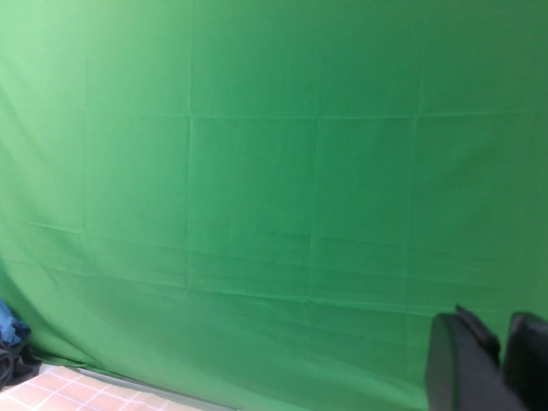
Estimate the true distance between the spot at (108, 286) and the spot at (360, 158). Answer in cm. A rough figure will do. About 47 centimetres.
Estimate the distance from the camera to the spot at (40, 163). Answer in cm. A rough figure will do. Roughly 90 centimetres.
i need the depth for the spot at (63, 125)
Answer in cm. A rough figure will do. 88 centimetres.
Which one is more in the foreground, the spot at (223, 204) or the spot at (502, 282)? The spot at (502, 282) is nearer.
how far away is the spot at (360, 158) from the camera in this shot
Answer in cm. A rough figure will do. The spot at (360, 158) sits about 71 centimetres away.
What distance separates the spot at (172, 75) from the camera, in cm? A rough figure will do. Looks like 81 centimetres.
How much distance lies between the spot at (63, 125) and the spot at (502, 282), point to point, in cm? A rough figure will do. It comes to 72 centimetres.
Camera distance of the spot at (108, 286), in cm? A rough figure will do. Around 87 centimetres.
